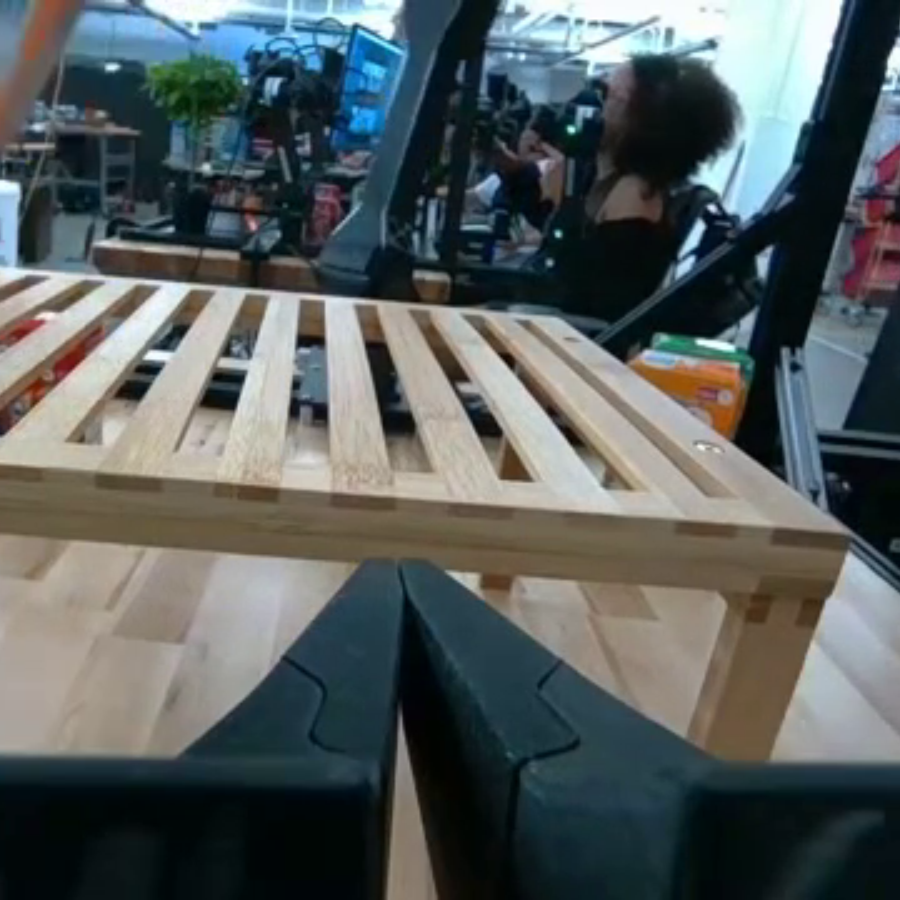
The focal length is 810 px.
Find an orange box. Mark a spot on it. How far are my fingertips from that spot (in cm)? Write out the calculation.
Where the fingertips would meet: at (406, 599), depth: about 11.0 cm
Orange box: at (706, 386), depth: about 66.8 cm
Forward = object depth - fingertip depth = 66.8 - 11.0 = 55.8 cm
Right of the fingertips: about 30.1 cm
Down from the fingertips: about -7.8 cm
Straight-line distance = sqrt(forward^2 + right^2 + down^2) = sqrt(55.8^2 + 30.1^2 + (-7.8)^2) = 63.9 cm
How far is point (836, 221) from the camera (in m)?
0.693
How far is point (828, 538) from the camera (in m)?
0.197
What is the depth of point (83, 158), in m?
4.964
